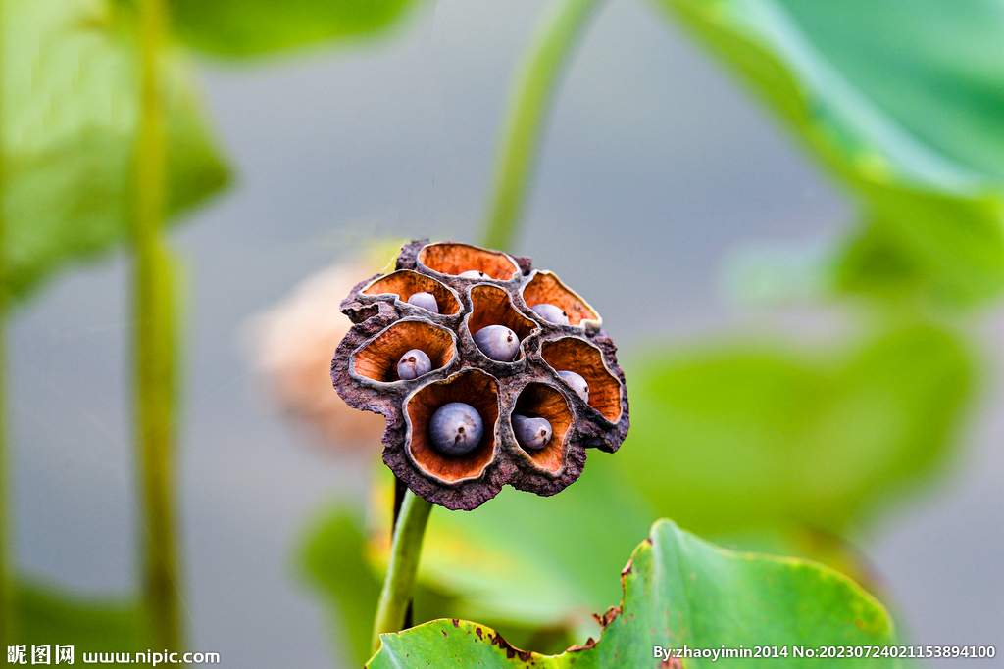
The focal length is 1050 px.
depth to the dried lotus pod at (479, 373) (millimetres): 295
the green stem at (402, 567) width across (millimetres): 9
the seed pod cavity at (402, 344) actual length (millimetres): 30
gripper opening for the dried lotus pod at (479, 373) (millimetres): 90
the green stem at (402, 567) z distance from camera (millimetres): 327
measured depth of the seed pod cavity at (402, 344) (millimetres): 304
